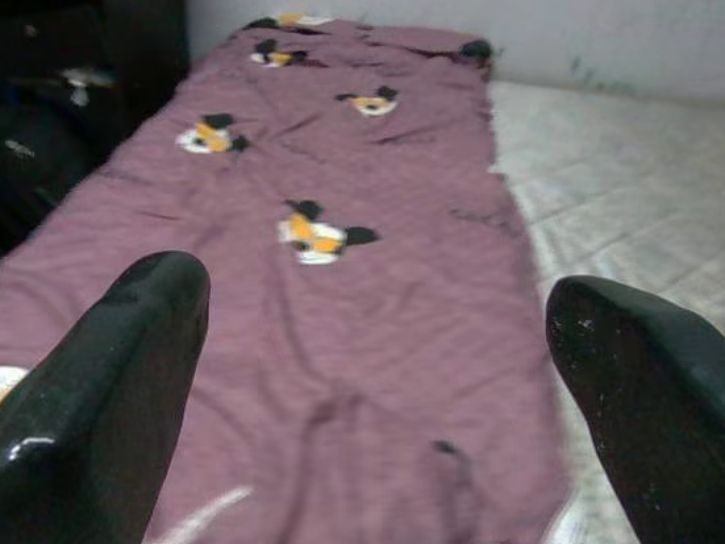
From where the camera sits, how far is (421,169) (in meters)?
0.849

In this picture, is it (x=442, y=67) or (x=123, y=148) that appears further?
(x=442, y=67)

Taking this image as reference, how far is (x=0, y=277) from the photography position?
22.81 inches

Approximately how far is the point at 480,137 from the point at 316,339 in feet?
1.893

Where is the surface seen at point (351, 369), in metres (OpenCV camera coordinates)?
(-0.011, 0.092, 0.514)

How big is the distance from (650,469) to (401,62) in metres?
1.217

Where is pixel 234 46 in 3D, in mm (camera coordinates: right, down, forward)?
(-290, -510, 1195)

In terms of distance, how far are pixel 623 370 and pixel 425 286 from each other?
54.5 cm

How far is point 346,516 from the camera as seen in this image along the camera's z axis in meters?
0.350

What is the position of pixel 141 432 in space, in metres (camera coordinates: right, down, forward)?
(-0.029, 0.021, 0.070)

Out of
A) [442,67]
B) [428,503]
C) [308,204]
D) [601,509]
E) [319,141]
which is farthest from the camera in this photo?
[442,67]

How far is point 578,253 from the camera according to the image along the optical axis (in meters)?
0.748

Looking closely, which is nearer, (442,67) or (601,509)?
(601,509)

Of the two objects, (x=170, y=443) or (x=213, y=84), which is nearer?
(x=170, y=443)

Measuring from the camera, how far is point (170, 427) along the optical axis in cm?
8.3

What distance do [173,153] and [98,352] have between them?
32.85 inches

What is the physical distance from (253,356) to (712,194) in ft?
2.774

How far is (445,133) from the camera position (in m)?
0.951

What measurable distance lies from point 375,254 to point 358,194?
0.475 feet

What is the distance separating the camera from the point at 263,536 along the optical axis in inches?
12.96

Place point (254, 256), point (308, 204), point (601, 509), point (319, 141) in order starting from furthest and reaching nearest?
point (319, 141) → point (308, 204) → point (254, 256) → point (601, 509)

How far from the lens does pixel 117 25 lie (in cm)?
100.7

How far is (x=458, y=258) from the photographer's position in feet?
2.200
